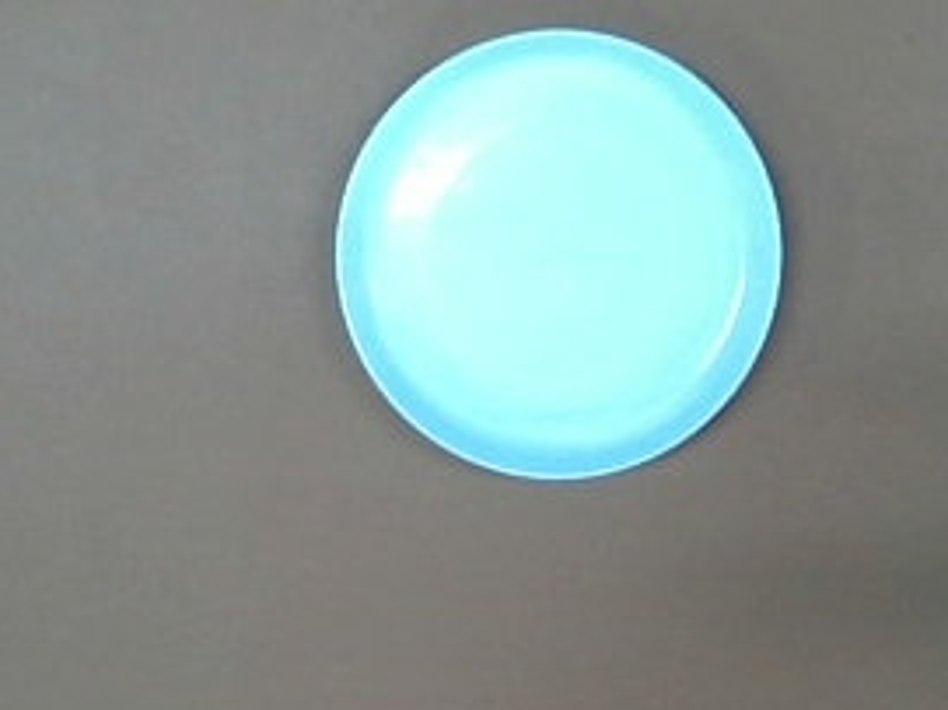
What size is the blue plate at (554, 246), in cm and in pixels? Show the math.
Physical size ≈ 18.4 cm
Edge pixels: (557, 33), (557, 477)
Size in the image = 477 − 33 = 444 px
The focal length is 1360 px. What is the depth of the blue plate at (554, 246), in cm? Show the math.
Distance = focal length × physical size ÷ size in the image = 1360 × 18.4 ÷ 444 = 56.4 cm
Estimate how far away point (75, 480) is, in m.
0.607
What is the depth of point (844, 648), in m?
0.602
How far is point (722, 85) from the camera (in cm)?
56.5
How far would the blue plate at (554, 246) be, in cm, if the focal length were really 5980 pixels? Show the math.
Distance = focal length × physical size ÷ size in the image = 5980 × 18.4 ÷ 444 = 247.8 cm
